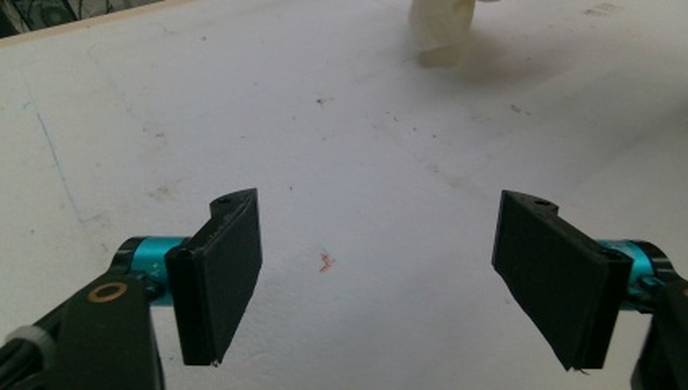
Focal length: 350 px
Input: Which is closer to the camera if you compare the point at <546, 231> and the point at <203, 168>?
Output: point at <546, 231>
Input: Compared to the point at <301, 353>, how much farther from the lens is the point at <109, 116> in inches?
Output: 4.2
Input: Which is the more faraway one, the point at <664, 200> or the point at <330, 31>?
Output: point at <330, 31>
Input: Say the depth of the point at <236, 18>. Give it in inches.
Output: 14.3
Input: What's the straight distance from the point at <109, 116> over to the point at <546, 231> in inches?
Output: 11.2
